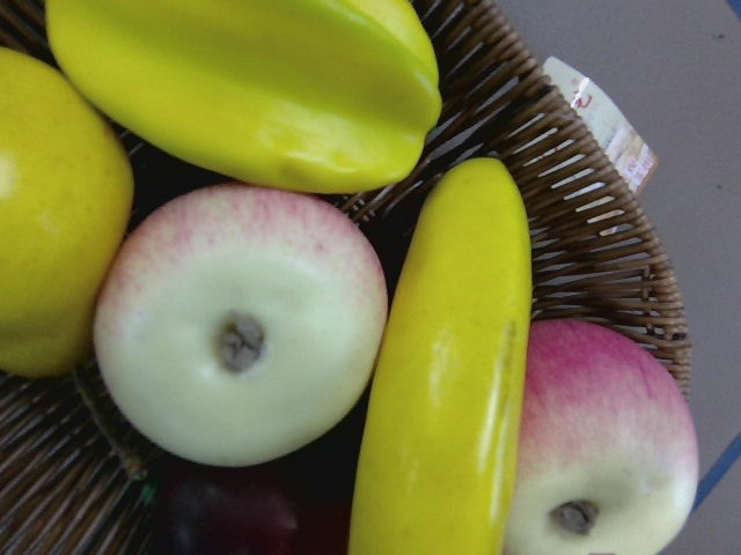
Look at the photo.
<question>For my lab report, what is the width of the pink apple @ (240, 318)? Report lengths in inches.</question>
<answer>It's about 2.8 in across.</answer>
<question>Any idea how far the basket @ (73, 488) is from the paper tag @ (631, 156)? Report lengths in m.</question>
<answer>Estimated: 0.248 m.</answer>
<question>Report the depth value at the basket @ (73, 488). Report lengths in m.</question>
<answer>It's roughly 0.181 m from the lens.</answer>
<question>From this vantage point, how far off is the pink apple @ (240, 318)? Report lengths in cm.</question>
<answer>Somewhere near 12.6 cm.</answer>
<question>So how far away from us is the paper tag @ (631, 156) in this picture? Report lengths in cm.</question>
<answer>That's 22.6 cm.</answer>
